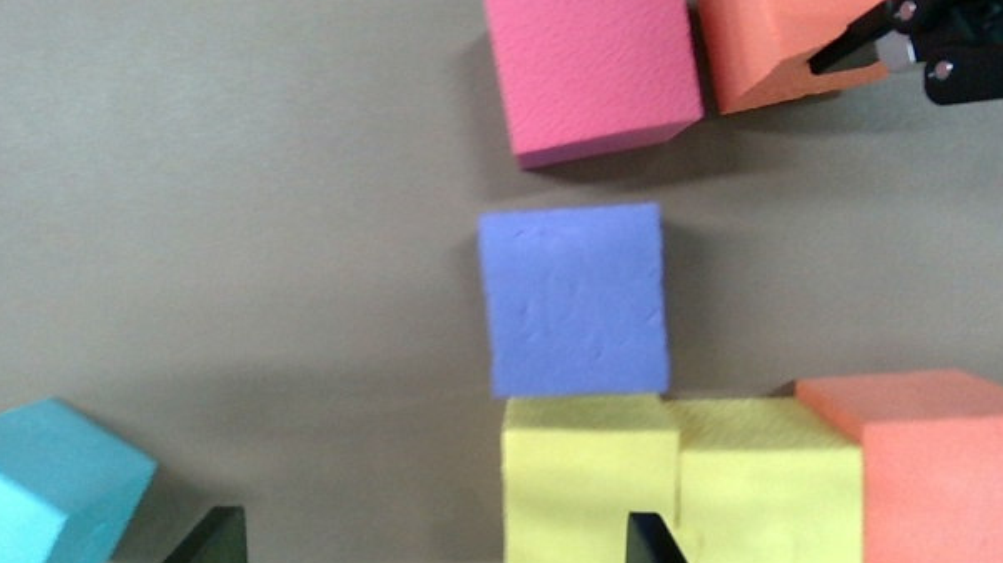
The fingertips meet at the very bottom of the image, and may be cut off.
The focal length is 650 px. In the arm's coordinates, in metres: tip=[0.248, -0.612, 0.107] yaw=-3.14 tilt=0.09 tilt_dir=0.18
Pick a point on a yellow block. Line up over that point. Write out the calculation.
Yellow block: pixel (590, 460)
Spot straight below the gripper: (479, 416)
Error right in the picture ≈ 0.042 m
Error up in the picture ≈ 0.002 m
Picture right, in the arm's axes = (cos(yaw), sin(yaw)) = (cos(-3.14), sin(-3.14)) = (-1.000, -0.002)
Picture up, in the arm's axes = (-sin(yaw), cos(yaw)) = (0.002, -1.000)
Move = error right * picture right + error up * picture up = 0.042 * (-1.000, -0.002) + 0.002 * (0.002, -1.000) = (-0.042, -0.002) m
Target = tip + move = (0.248, -0.612) + (-0.042, -0.002) = (0.206, -0.614) m
Distance to move = sqrt((-0.042)^2 + (-0.002)^2) = 0.042 m
Already lined up (within 0.02 m)? 0.042 >= 0.02, so no
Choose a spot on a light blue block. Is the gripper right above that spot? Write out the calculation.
Light blue block: pixel (42, 488)
Spot straight below the gripper: (479, 416)
Error right in the picture ≈ -0.166 m
Error up in the picture ≈ -0.017 m
Picture right, in the arm's axes = (cos(yaw), sin(yaw)) = (cos(-3.14), sin(-3.14)) = (-1.000, -0.002)
Picture up, in the arm's axes = (-sin(yaw), cos(yaw)) = (0.002, -1.000)
Move = error right * picture right + error up * picture up = -0.166 * (-1.000, -0.002) + (-0.017) * (0.002, -1.000) = (0.166, 0.017) m
Target = tip + move = (0.248, -0.612) + (0.166, 0.017) = (0.414, -0.595) m
Distance to move = sqrt(0.166^2 + 0.017^2) = 0.167 m
Lined up (within 0.02 m)? 0.167 >= 0.02, so no
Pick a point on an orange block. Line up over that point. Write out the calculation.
Orange block: pixel (930, 427)
Spot straight below the gripper: (479, 416)
Error right in the picture ≈ 0.151 m
Error up in the picture ≈ 0.014 m
Picture right, in the arm's axes = (cos(yaw), sin(yaw)) = (cos(-3.14), sin(-3.14)) = (-1.000, -0.002)
Picture up, in the arm's axes = (-sin(yaw), cos(yaw)) = (0.002, -1.000)
Move = error right * picture right + error up * picture up = 0.151 * (-1.000, -0.002) + 0.014 * (0.002, -1.000) = (-0.151, -0.014) m
Target = tip + move = (0.248, -0.612) + (-0.151, -0.014) = (0.097, -0.626) m
Distance to move = sqrt((-0.151)^2 + (-0.014)^2) = 0.152 m
Already lined up (within 0.02 m)? 0.152 >= 0.02, so no
